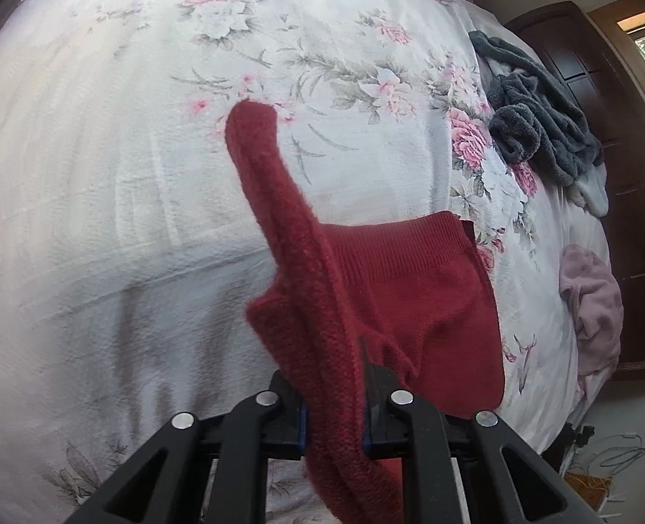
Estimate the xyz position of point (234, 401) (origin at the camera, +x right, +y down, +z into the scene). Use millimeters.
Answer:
(-83, 129, 227)

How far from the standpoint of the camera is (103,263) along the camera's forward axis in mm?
202

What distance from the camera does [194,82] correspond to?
0.274 metres

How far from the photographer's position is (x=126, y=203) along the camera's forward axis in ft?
0.731

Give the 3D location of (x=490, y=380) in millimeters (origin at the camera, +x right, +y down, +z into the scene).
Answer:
(261, 184, 345)

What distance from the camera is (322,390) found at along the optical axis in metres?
0.080

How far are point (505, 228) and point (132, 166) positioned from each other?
57.2 centimetres

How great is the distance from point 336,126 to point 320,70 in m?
0.115

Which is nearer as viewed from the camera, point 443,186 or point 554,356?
point 443,186

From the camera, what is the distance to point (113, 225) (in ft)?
0.698

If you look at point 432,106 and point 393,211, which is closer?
point 393,211

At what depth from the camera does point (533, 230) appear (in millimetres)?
480

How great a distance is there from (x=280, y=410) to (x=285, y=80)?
1.290 feet

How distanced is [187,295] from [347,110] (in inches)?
12.58

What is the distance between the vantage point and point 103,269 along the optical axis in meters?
0.201

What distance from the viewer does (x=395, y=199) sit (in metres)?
0.353

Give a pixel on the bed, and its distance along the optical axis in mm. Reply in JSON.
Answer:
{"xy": [107, 192], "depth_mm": 214}

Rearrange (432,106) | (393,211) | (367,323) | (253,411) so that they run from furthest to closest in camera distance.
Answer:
(432,106) → (393,211) → (367,323) → (253,411)
